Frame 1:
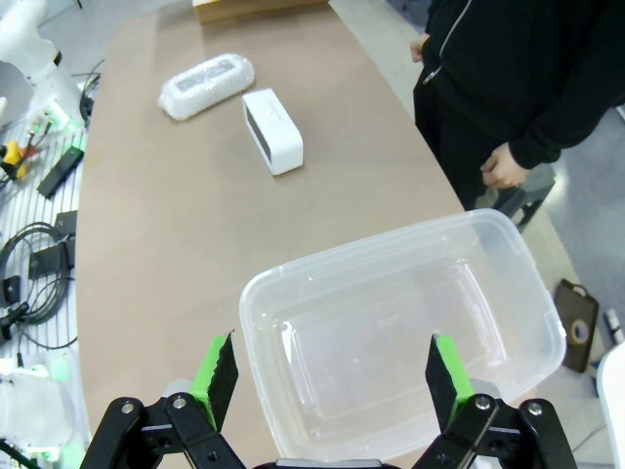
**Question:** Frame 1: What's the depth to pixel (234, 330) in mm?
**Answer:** 419

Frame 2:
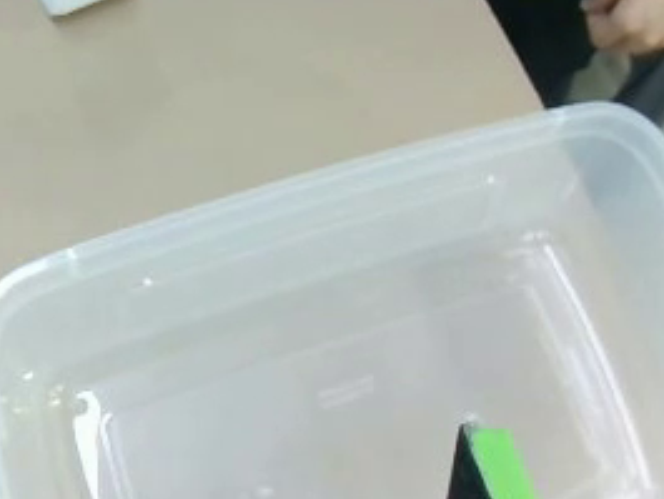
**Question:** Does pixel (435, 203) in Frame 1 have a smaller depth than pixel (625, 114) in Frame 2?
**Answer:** no

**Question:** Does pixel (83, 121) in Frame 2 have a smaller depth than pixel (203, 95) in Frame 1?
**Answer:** yes

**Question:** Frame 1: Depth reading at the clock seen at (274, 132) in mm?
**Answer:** 475

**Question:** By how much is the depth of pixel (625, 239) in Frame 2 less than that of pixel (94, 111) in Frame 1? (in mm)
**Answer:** 160

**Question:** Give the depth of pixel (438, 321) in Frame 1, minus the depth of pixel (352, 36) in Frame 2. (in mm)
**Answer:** -98

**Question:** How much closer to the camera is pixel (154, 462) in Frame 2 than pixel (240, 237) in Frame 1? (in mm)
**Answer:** 67

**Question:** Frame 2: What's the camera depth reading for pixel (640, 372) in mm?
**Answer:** 464

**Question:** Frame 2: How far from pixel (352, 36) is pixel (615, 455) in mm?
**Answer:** 278

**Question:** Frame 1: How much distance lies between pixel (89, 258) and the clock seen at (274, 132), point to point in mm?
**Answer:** 338

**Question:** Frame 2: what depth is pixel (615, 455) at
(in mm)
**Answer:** 459

